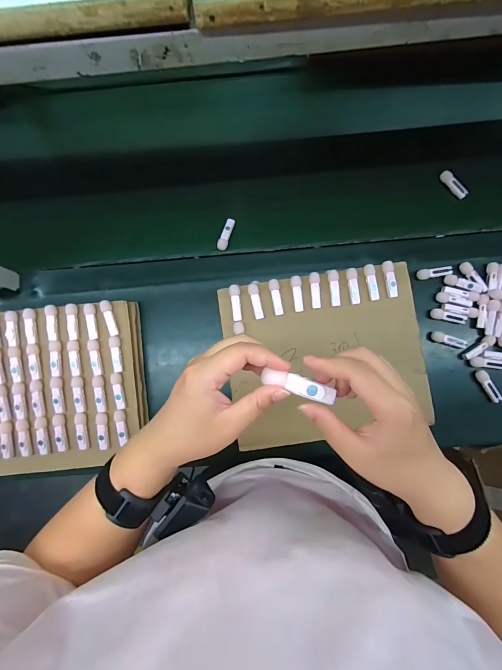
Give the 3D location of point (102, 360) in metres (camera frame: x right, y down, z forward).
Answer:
(-0.272, 0.047, 0.592)

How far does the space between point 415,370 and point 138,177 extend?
760mm

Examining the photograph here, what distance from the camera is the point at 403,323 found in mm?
581

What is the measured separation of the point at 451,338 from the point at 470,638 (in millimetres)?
524

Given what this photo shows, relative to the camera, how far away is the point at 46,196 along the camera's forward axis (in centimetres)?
75.0

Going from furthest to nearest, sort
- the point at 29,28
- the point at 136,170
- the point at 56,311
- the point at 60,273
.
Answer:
the point at 136,170 > the point at 60,273 > the point at 56,311 > the point at 29,28

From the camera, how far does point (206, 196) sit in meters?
0.803

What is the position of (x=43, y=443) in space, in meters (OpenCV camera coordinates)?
(-0.373, 0.195, 0.582)

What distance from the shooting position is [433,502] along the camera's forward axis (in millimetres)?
256

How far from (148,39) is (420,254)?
581mm

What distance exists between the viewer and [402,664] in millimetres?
188

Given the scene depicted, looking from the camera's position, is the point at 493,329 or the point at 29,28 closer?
the point at 29,28

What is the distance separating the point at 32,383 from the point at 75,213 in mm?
438

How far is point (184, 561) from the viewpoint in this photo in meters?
0.233

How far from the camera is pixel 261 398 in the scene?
258 mm

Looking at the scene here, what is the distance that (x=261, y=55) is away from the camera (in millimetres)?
247

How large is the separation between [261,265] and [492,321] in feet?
1.482

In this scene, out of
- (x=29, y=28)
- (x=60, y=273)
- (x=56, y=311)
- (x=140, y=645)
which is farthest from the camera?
(x=60, y=273)

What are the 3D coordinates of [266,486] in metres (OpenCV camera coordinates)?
(0.017, 0.166, 0.354)

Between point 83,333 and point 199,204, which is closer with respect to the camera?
point 83,333

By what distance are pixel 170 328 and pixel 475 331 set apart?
0.601 m

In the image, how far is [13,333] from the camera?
1.939ft

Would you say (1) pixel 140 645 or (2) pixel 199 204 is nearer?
(1) pixel 140 645
